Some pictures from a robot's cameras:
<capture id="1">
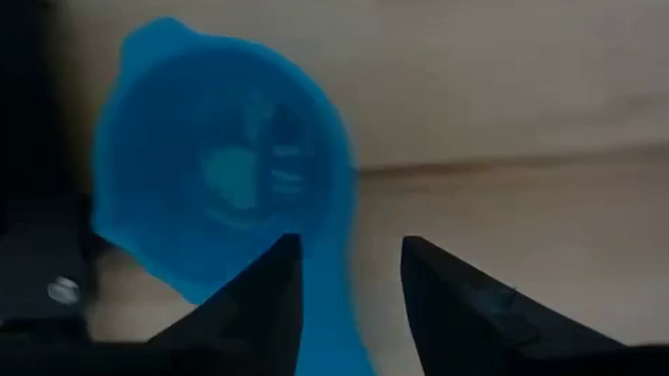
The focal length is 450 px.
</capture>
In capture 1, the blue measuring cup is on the left.
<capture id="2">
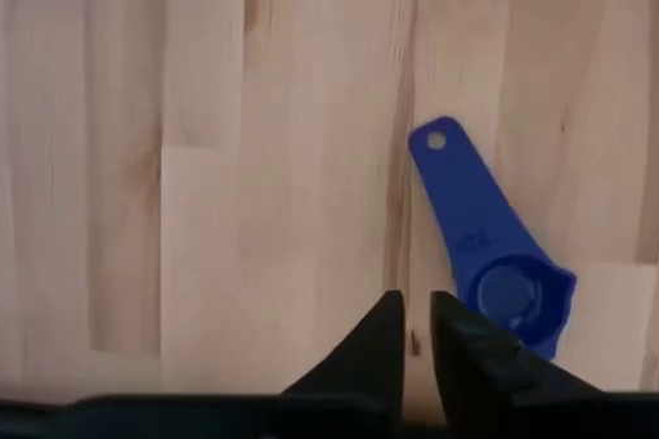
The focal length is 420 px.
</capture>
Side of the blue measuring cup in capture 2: right.
